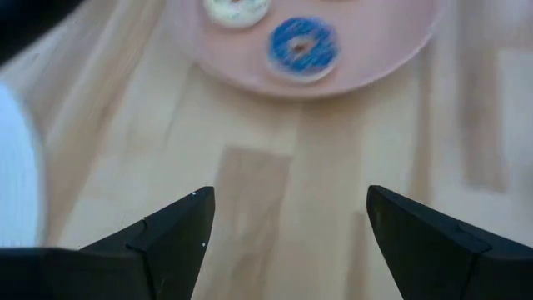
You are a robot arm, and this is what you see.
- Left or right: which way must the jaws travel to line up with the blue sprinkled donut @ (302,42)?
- Right
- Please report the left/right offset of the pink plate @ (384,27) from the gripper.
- 7.3 cm right
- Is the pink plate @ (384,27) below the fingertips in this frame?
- No
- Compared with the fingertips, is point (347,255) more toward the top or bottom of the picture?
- Bottom
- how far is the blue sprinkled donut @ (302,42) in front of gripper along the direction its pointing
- 9.6 cm
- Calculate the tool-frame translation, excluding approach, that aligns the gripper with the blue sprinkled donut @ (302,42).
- 1.2 cm right, 6.3 cm up
